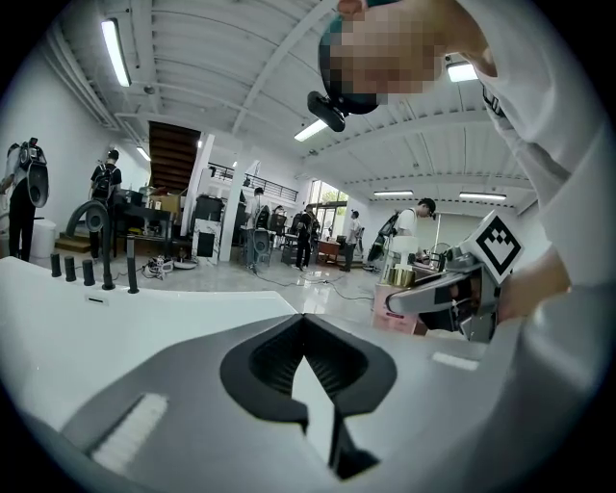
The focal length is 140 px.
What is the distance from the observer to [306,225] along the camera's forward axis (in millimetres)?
3352

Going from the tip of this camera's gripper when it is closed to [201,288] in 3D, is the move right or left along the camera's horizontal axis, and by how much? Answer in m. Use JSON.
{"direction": "left", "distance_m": 1.277}

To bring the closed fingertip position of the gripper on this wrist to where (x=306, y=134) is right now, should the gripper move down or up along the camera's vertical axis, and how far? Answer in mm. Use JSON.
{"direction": "up", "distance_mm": 1892}

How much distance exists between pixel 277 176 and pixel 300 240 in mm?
3303

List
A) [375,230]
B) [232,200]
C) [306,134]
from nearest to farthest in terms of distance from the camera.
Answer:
[306,134] < [232,200] < [375,230]

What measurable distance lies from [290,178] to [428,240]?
221.83 inches

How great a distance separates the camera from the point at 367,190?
172.95 inches

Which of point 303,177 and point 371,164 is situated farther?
point 303,177

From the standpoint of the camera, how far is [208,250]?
7.459 feet

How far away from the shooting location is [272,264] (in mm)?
3495

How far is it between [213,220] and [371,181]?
4435 millimetres

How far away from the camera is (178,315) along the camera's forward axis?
354 mm

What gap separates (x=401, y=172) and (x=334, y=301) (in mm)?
3532

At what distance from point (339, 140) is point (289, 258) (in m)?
3.028

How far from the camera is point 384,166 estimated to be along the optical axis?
3.041m

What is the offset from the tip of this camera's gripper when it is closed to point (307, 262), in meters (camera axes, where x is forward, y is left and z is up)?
(3.560, -0.068, -0.443)

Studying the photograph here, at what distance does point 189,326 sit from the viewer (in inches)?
13.47

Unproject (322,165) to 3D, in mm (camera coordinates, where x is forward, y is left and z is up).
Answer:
(3742, -515, 2185)

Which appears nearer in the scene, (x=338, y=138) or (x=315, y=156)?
(x=338, y=138)

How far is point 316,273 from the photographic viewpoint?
10.892 ft

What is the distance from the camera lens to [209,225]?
7.268 ft

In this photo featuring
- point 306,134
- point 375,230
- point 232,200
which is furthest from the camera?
point 375,230

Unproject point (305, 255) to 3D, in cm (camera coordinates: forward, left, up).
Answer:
(356.4, -2.6, -31.3)

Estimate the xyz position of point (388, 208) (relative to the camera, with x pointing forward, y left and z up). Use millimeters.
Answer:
(4841, -3103, 1284)

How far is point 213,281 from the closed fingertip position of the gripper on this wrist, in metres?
2.182

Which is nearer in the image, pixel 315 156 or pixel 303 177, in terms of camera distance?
pixel 315 156

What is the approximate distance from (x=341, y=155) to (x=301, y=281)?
9.821 feet
